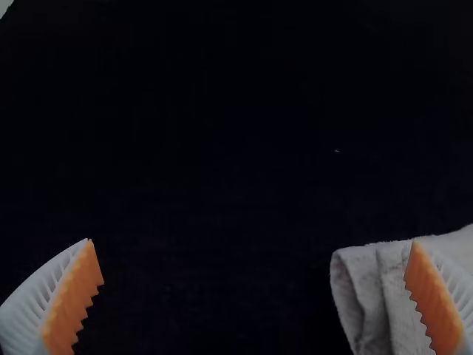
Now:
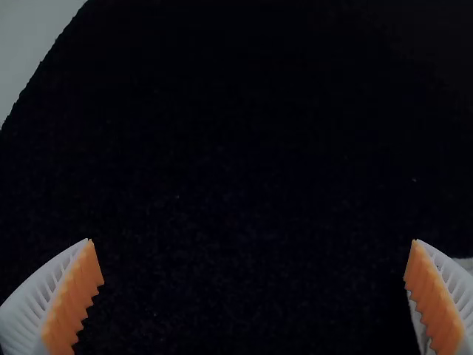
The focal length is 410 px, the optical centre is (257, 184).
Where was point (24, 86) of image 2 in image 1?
out of view
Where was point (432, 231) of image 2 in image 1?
[364, 209]
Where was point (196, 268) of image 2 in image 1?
hidden
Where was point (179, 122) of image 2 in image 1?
[67, 133]
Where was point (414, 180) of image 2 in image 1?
[336, 151]
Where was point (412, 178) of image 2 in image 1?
[334, 149]
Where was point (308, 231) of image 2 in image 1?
[204, 232]
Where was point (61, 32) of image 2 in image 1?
out of view
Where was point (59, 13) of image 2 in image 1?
out of view
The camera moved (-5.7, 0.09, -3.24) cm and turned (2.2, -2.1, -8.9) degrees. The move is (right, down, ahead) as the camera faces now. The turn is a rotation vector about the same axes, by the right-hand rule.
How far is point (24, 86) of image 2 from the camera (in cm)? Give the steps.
Same point in image 1: out of view, so can't triangulate
Depth ~ 28.3 cm
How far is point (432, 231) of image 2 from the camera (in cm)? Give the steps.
Same point in image 1: (364, 209)
Lens distortion: too large to triangulate
Depth ~ 26.8 cm
